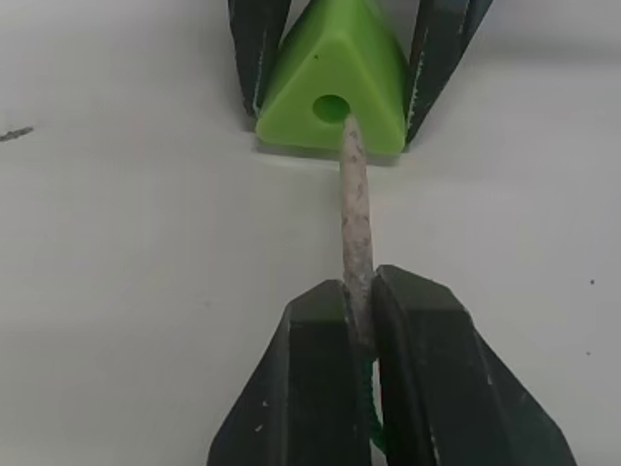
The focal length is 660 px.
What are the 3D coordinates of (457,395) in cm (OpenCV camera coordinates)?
(1.5, 1.6, 6.6)

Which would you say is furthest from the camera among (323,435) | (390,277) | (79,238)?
(79,238)

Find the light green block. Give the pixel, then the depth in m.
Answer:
[333, 64], 0.128 m

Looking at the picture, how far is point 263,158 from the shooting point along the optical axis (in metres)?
0.142

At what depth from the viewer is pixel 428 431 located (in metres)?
0.062

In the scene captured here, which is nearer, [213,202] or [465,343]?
[465,343]

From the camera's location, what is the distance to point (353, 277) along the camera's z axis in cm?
10.7

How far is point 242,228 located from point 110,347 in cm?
3.4

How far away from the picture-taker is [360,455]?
2.45 inches

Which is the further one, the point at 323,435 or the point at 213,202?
the point at 213,202

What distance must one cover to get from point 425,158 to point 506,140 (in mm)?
20

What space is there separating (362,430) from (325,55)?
0.082m

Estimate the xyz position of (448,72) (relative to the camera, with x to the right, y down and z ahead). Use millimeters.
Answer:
(28, -33, 135)

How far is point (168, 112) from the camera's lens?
0.148 meters

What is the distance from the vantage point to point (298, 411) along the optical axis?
64mm

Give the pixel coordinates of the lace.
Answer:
[353,208]

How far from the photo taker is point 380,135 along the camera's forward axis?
13.8 cm

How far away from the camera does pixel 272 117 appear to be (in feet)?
0.448

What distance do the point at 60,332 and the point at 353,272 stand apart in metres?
0.054
